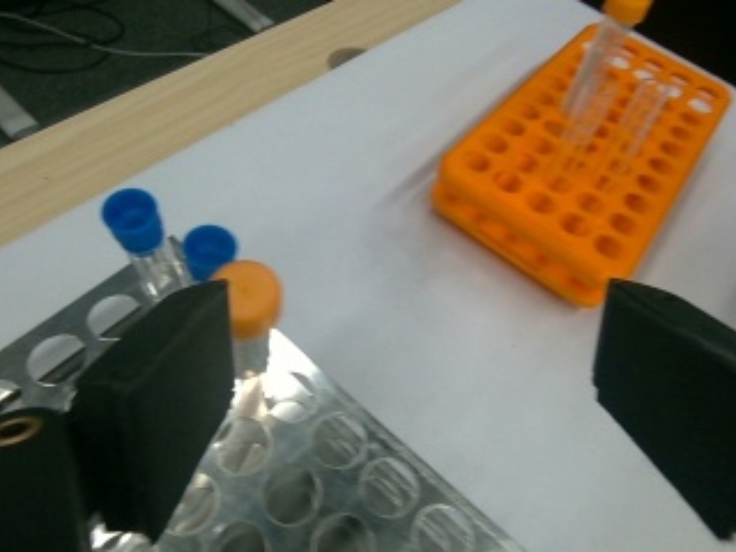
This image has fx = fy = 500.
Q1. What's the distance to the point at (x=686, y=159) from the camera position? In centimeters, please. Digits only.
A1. 32.8

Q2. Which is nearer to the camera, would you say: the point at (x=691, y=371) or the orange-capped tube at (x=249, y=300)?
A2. point at (x=691, y=371)

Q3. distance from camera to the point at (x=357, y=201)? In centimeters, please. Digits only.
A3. 33.2

